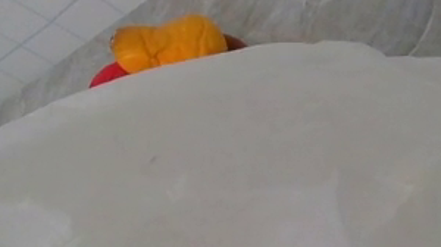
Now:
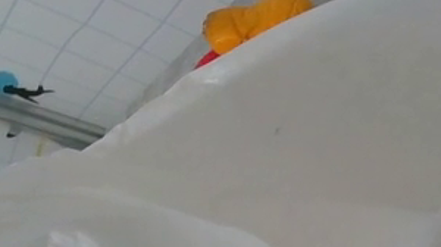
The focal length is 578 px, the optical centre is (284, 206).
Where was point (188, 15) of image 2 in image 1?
[79, 18]
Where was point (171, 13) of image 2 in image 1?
[61, 14]
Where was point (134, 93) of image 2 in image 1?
[9, 89]
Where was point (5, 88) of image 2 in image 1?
out of view
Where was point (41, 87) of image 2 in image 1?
out of view
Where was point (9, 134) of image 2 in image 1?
out of view
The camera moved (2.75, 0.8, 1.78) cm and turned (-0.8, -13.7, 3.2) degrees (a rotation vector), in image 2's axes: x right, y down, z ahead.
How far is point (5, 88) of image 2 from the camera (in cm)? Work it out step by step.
Same point in image 1: out of view, so can't triangulate
Estimated depth ≈ 86.0 cm
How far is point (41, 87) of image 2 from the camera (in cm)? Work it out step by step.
Same point in image 1: out of view, so can't triangulate
Estimated depth ≈ 85.0 cm
